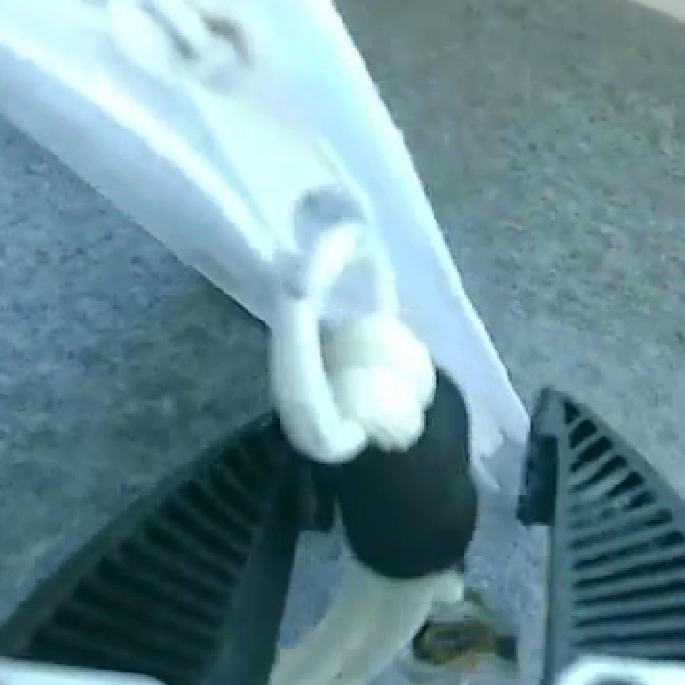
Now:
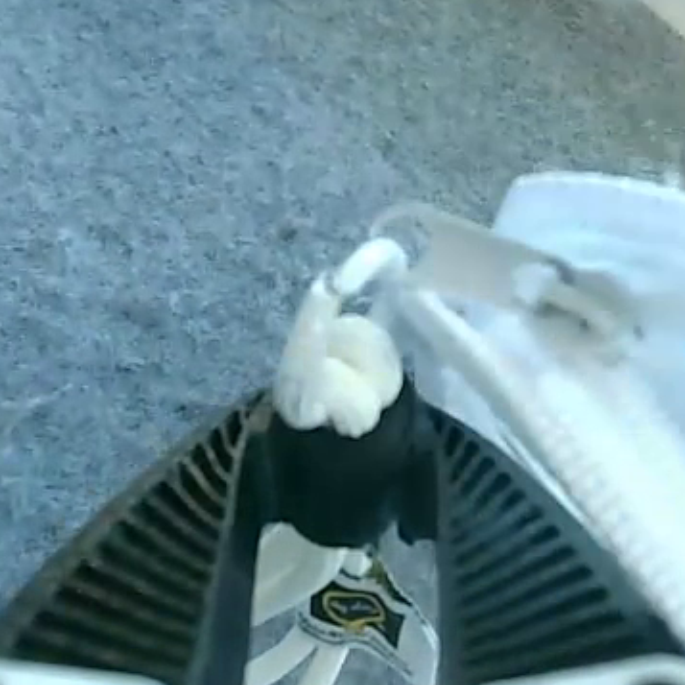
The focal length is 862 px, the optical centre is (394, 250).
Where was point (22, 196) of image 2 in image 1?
out of view
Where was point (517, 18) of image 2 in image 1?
[471, 35]
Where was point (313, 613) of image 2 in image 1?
moved
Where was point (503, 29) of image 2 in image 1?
[460, 50]
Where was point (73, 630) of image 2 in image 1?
on the gripper
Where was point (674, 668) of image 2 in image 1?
on the gripper
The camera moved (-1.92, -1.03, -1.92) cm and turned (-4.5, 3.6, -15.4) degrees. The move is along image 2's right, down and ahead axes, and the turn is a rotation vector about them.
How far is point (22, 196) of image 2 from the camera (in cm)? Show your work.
Match in image 1: out of view, so can't triangulate
Depth ≈ 26.8 cm
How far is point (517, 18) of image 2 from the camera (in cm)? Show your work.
Match in image 1: (471, 35)
Lens distortion: small
With the camera's turn undone = (471, 35) rotated by (4.5, -3.6, 15.4) degrees = (483, -15)
Shift in x = 483 - 517 = -34 px
Pixels from centre = 483 - 394 = 89 px
Depth = (focal length × move right - pixels from centre × move ahead) / shift = (862 × (-1.92) - 89 × (-1.92)) / (-34) = (-1655.04 - (-170.88)) / (-34) = -1484.16 / (-34) = 43.7 cm
